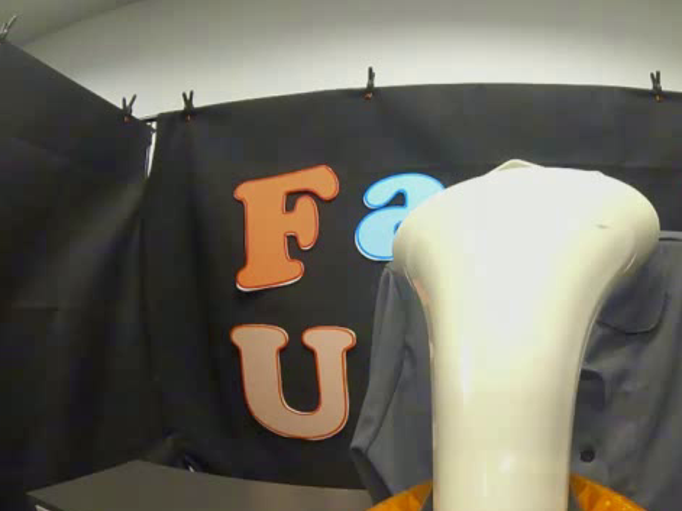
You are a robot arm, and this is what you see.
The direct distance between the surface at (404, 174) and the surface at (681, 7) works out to 69.1 inches.
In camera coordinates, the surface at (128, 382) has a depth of 44.6 inches.
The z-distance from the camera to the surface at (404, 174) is 46.8 inches.
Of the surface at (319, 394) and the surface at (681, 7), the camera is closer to the surface at (319, 394).
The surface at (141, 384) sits 46.4 inches from the camera.
